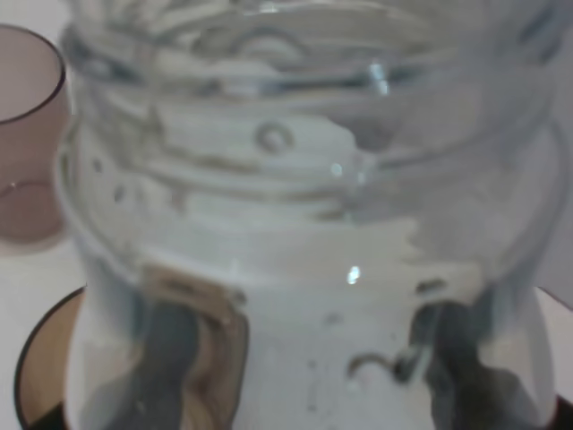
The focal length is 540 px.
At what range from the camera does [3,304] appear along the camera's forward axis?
32.4 cm

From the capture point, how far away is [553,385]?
38.2 centimetres
